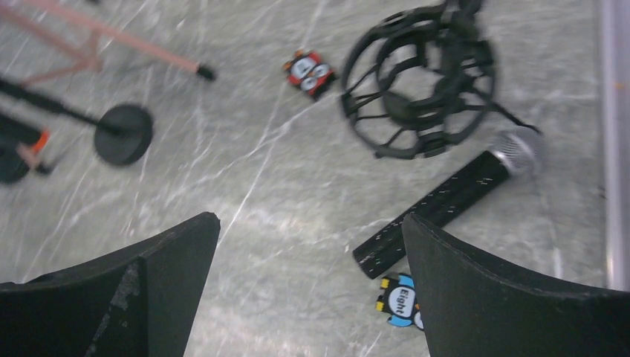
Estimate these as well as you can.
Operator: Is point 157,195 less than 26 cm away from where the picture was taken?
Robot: no
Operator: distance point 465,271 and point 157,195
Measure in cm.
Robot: A straight line from point 465,271 to point 157,195 would be 49.4 cm long.
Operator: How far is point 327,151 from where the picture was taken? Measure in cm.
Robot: Point 327,151 is at a depth of 42.8 cm.
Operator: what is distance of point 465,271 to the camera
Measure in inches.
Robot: Relative to the camera, point 465,271 sits at a depth of 3.2 in.
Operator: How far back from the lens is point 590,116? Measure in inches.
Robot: Seen from the camera, point 590,116 lies at a depth of 13.9 in.
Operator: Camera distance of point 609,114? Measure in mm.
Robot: Point 609,114 has a depth from the camera of 351 mm.
